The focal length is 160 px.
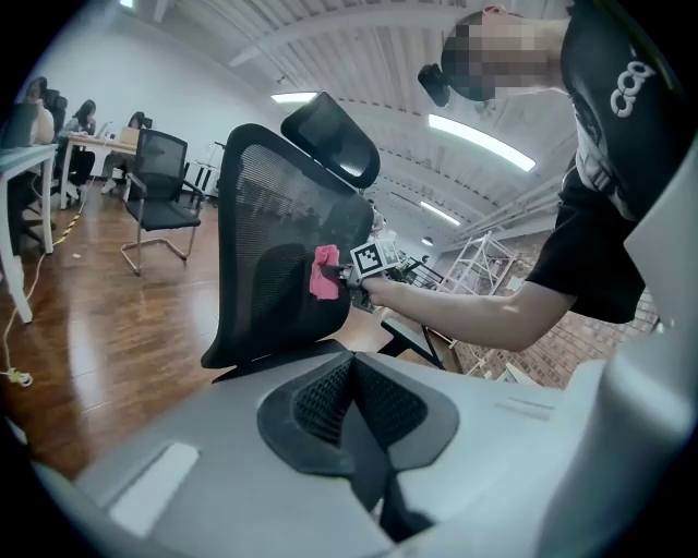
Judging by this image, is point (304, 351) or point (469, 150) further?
point (469, 150)

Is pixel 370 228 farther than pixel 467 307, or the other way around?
pixel 370 228

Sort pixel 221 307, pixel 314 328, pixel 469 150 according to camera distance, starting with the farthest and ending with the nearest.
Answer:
pixel 469 150 > pixel 314 328 > pixel 221 307

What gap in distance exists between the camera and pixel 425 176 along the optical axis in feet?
10.507

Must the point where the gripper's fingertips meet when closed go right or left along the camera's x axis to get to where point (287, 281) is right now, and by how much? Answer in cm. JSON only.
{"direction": "left", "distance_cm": 15.8}

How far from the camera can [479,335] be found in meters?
0.267

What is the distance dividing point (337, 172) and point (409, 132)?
305.3 centimetres

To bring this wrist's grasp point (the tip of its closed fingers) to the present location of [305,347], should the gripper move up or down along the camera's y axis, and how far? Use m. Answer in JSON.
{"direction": "down", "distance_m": 0.178}

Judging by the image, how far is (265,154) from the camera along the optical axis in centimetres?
26.8

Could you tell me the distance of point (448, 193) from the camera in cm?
309.0

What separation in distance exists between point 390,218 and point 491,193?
2.857 meters

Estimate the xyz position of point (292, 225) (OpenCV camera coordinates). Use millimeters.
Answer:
(-134, -117, 364)

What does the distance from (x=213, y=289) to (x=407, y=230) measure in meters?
4.817

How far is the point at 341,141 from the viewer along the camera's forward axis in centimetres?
38.5

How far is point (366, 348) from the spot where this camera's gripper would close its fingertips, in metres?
1.557

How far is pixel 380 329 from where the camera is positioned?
1.956 meters

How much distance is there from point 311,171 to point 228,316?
0.381m

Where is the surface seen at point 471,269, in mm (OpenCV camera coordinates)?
(2118, -99, 2512)

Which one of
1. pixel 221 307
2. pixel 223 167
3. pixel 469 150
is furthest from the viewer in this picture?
pixel 469 150

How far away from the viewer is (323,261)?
0.433 meters

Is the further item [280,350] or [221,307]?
[280,350]

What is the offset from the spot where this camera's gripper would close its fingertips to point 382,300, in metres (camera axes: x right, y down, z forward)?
(0.063, 0.002, 0.251)

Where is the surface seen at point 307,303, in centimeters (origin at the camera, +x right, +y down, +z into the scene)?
(-11.9, 7.7, 44.0)

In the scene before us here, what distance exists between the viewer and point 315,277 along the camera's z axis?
0.436 m

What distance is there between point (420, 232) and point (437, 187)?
158.7 centimetres

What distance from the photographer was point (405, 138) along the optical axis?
100.02 inches

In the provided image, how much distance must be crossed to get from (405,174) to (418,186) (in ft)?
1.992
